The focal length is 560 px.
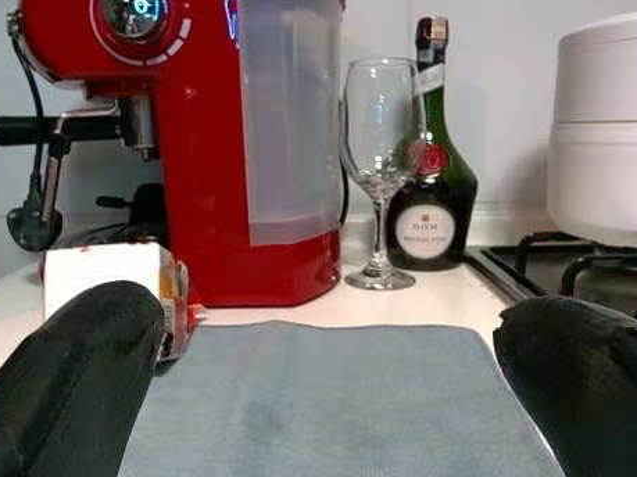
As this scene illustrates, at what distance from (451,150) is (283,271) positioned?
0.224m

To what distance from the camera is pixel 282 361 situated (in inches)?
13.30

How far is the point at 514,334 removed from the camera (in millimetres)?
99

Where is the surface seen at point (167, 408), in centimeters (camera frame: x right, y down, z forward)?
(-7.7, 8.6, 27.5)

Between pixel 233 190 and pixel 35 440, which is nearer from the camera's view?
pixel 35 440

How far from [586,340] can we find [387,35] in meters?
0.608

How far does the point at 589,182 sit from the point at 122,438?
0.456 metres

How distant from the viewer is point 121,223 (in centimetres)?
62.1

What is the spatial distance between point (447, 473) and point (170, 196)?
0.309 meters

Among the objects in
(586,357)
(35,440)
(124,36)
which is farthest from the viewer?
(124,36)

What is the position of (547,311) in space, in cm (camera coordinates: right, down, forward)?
(3.7, 1.2, 9.1)

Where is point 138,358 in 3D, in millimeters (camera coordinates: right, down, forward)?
(-30, 20, 91)

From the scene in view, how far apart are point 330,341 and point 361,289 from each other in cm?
15.1

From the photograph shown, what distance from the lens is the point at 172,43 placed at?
0.420m

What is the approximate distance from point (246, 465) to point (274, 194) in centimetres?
25.8

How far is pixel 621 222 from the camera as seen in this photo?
1.446ft

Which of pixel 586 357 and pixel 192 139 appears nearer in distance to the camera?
pixel 586 357

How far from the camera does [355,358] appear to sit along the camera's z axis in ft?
1.133

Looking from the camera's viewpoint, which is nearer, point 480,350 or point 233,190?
point 480,350

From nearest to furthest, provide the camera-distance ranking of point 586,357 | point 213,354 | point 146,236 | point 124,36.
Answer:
point 586,357
point 213,354
point 124,36
point 146,236

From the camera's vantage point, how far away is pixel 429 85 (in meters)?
0.559

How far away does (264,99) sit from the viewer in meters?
0.436

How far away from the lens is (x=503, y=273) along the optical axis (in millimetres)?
512
